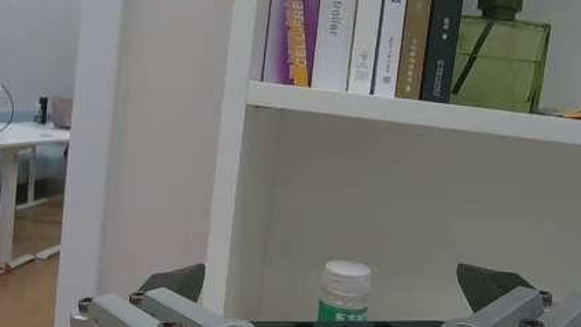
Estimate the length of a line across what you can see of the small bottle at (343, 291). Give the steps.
Real size ≈ 3.9 cm
Edge pixels: (322, 289), (368, 294)
Size in the image = sqrt((368 - 322)^2 + (294 - 289)^2) = 46 px
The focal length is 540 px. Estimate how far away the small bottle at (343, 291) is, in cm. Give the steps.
Depth = focal length * real size / size in the image = 540 * 3.9 / 46 = 45.8 cm
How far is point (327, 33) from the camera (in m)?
0.46
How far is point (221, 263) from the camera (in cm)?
42.0
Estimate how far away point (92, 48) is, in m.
0.66
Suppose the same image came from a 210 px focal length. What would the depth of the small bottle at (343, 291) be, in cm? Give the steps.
Depth = focal length * real size / size in the image = 210 * 3.9 / 46 = 17.8 cm
